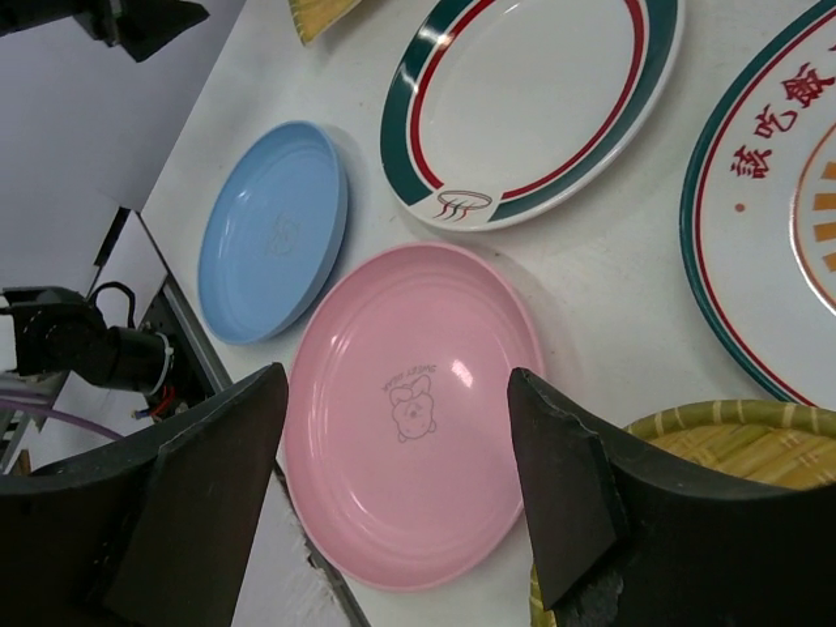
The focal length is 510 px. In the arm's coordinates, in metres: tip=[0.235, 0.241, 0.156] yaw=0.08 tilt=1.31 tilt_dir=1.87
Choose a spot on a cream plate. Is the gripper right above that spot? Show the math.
Cream plate: pixel (517, 97)
Where the gripper would land: (580, 429)
Offset right in the image ≈ -0.014 m
Offset up in the image ≈ 0.205 m
Image right, in the arm's axes = (cos(yaw), sin(yaw)) = (cos(0.08), sin(0.08)) = (0.997, 0.080)
Image up, in the arm's axes = (-sin(yaw), cos(yaw)) = (-0.080, 0.997)
Move = offset right × image right + offset up × image up = -0.014 × (0.997, 0.080) + 0.205 × (-0.080, 0.997) = (-0.030, 0.203) m
Goal = tip + move = (0.235, 0.241) + (-0.030, 0.203) = (0.205, 0.444) m
Length of the move = √((-0.030)² + 0.203²) = 0.205 m
Lined up (within 0.02 m)? 0.205 ≥ 0.02, so no
